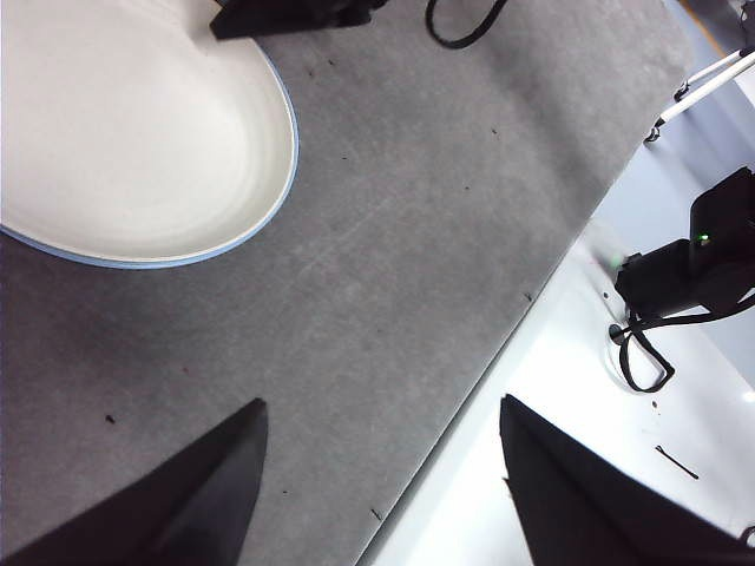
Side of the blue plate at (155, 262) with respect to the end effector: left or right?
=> left
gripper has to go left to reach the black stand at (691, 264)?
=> No
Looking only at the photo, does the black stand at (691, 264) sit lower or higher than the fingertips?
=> Higher
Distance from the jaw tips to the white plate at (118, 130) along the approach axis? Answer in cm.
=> 21.5
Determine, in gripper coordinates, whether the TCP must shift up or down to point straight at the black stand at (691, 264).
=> down
